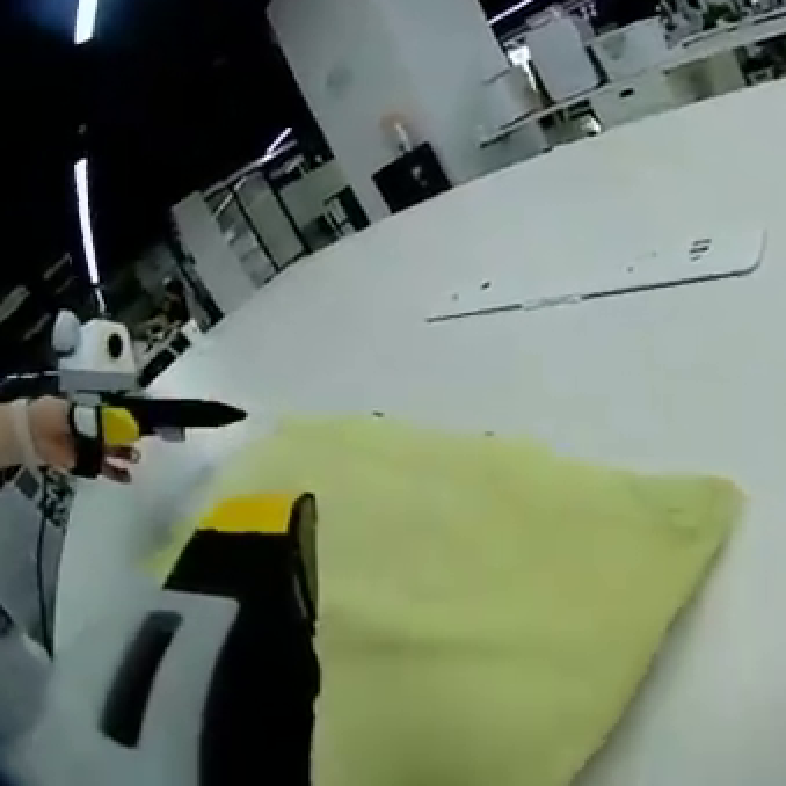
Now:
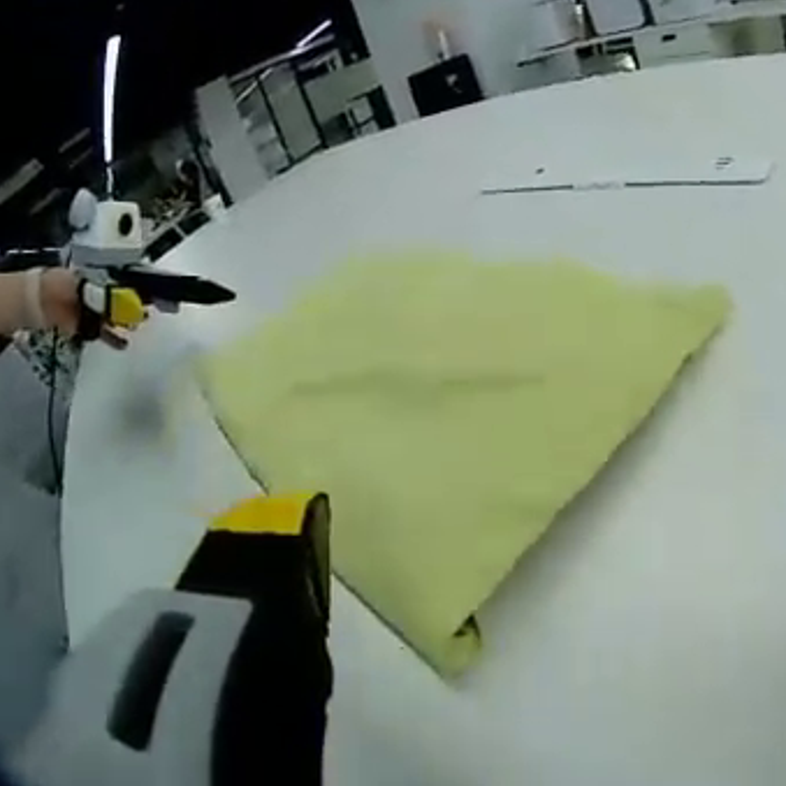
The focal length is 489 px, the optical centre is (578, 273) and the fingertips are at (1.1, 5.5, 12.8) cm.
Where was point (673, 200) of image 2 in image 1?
[650, 308]
